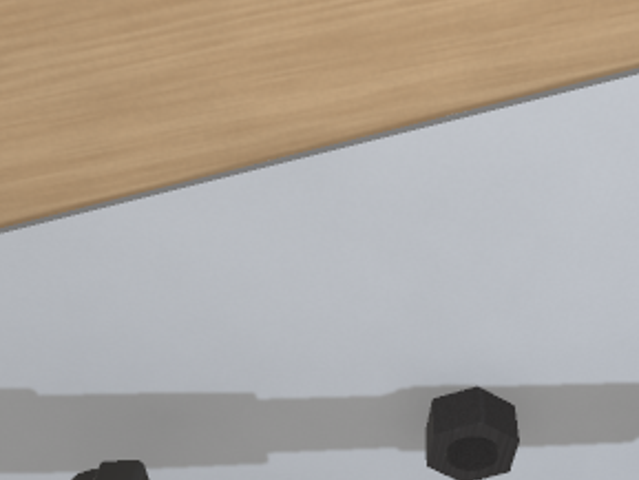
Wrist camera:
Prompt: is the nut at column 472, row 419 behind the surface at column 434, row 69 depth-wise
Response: yes

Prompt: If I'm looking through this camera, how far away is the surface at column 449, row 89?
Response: Looks like 106 millimeters.

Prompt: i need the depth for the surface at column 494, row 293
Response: Its depth is about 127 millimeters.

